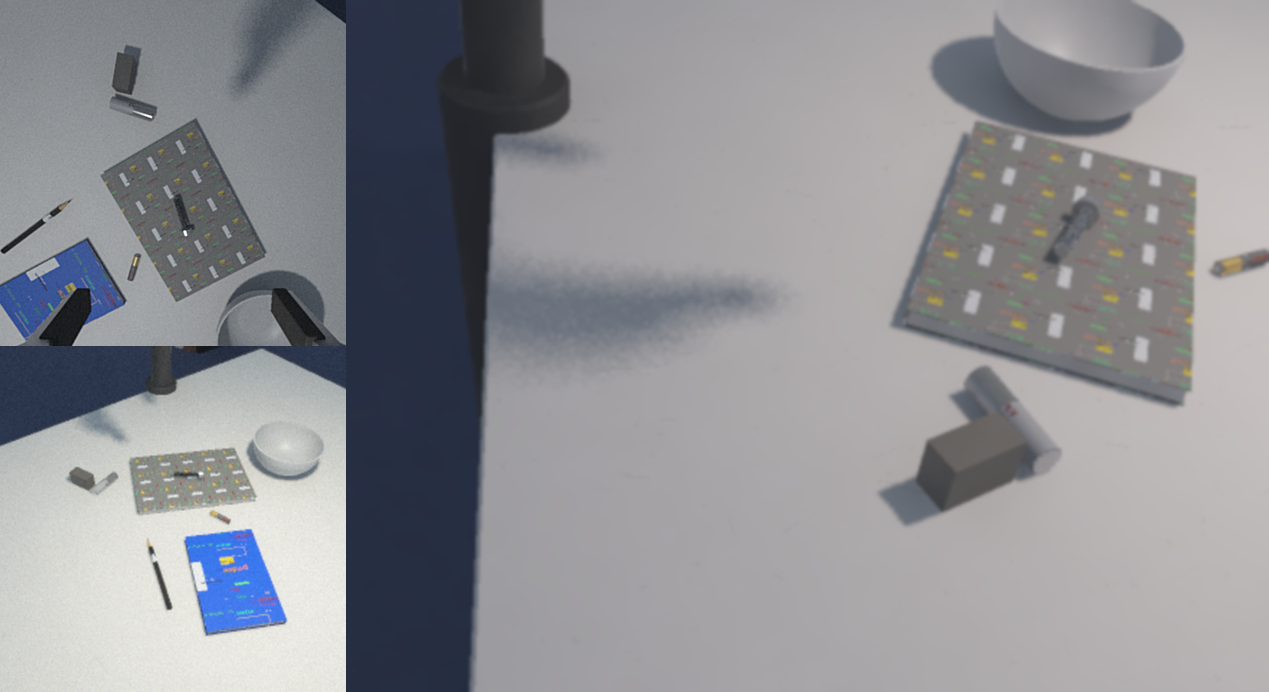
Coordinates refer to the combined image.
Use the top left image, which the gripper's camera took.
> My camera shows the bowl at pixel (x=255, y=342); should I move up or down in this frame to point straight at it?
down
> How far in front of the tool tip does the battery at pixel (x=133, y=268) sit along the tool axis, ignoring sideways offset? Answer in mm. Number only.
293
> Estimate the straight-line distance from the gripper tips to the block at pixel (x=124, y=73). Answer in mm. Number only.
345
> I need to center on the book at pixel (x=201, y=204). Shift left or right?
right
